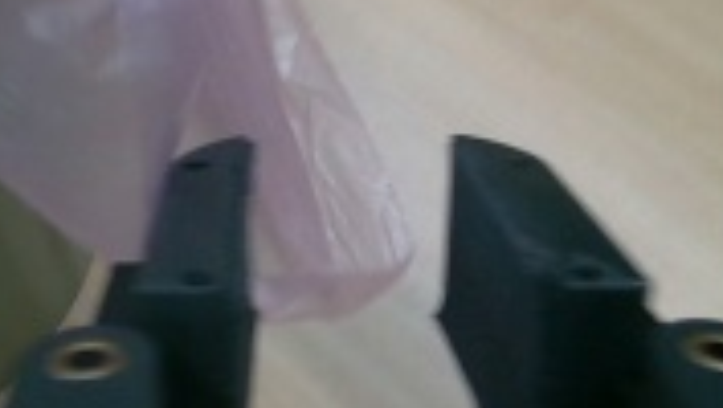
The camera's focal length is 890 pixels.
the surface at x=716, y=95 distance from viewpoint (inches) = 12
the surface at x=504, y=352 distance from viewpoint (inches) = 3
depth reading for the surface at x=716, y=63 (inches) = 12
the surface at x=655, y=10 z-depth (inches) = 13
